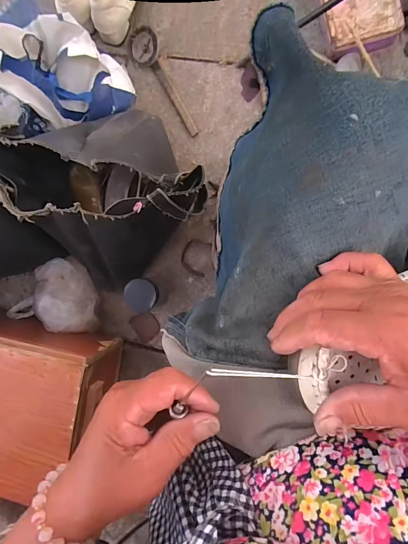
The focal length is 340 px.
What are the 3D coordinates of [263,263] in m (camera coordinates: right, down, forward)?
(0.045, -0.007, 0.255)

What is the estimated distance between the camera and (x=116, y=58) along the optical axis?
70.8cm

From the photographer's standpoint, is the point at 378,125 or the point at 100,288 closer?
the point at 378,125

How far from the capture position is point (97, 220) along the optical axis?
0.467m

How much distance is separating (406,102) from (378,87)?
0.024 m

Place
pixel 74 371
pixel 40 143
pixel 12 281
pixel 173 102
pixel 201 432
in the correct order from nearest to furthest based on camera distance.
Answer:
pixel 201 432
pixel 40 143
pixel 74 371
pixel 173 102
pixel 12 281

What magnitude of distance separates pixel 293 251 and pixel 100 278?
0.504 meters

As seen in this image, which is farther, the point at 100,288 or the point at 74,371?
the point at 100,288

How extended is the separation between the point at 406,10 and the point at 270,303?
67.7 centimetres

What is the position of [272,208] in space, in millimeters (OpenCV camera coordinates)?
(51, -47, 253)

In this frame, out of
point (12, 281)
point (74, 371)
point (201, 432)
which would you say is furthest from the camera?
point (12, 281)

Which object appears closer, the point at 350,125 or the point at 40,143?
the point at 350,125

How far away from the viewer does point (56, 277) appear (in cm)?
65.5

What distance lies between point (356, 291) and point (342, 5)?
62.1 cm

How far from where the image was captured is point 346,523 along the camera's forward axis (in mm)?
189

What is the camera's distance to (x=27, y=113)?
1.820 ft

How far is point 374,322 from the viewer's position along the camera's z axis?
0.182m

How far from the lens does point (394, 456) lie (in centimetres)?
20.8

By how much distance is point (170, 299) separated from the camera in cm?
70.4

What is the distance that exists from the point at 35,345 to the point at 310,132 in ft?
1.792

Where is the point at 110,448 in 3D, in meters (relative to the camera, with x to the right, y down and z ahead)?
(-0.056, 0.105, 0.204)

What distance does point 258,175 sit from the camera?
27.6cm

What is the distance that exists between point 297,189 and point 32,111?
51.1cm
